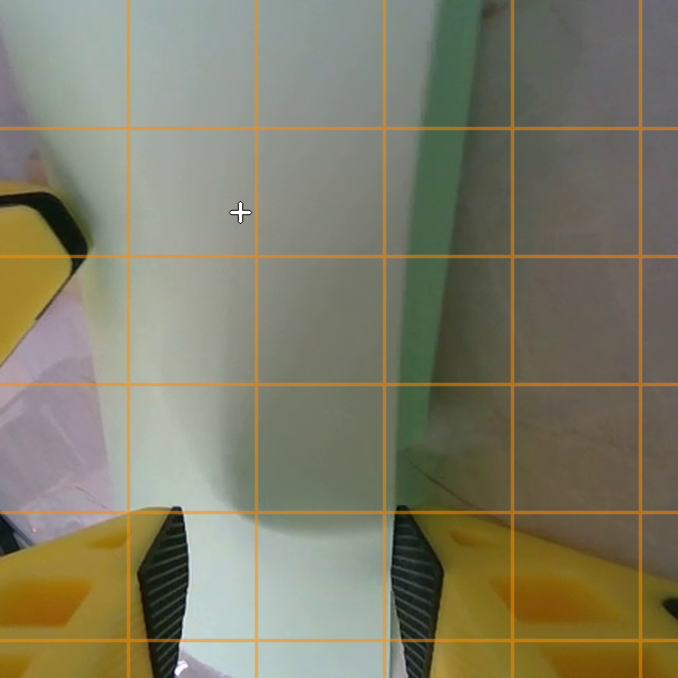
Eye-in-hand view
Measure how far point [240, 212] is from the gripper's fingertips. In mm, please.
51 mm
